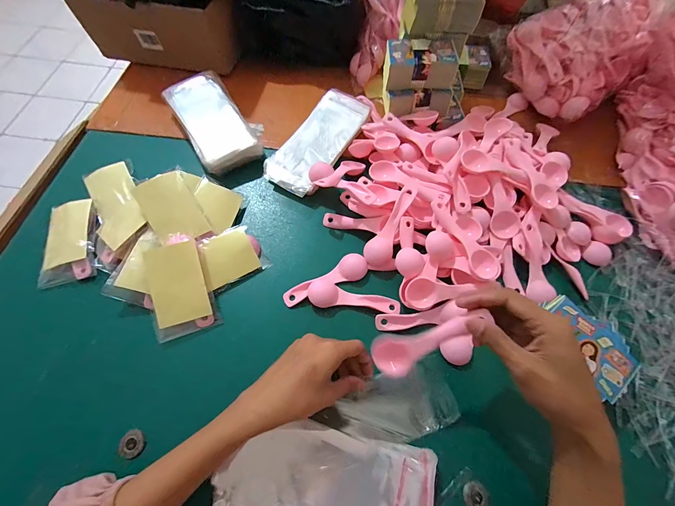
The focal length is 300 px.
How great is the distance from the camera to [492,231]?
1.308ft

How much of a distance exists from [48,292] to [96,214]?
4.50 inches

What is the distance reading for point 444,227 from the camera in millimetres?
377

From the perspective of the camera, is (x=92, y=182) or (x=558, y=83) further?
(x=558, y=83)

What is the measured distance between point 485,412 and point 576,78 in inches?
20.16

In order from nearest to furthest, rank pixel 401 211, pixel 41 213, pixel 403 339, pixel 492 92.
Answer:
pixel 403 339 < pixel 401 211 < pixel 41 213 < pixel 492 92

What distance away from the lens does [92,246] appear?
15.27 inches

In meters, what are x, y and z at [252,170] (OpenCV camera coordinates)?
(-0.132, -0.129, 0.470)

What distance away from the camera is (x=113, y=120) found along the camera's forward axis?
50.4cm

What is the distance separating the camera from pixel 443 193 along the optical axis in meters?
0.393

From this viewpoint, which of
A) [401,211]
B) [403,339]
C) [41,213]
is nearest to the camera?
[403,339]

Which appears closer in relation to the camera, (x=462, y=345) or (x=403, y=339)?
(x=403, y=339)

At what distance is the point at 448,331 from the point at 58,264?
0.465m

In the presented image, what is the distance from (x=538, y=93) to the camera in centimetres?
50.3

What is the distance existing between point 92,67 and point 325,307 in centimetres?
241.3

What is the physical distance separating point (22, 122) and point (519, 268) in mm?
2473

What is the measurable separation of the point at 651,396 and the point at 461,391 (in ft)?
0.683

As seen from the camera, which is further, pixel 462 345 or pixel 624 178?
pixel 624 178

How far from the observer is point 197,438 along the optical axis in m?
0.250

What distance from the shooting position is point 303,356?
0.279 m

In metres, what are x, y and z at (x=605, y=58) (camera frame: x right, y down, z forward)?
(0.434, -0.315, 0.489)

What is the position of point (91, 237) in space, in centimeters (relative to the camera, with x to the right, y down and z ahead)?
(-31.8, -2.0, 39.0)

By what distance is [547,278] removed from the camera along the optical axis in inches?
15.52
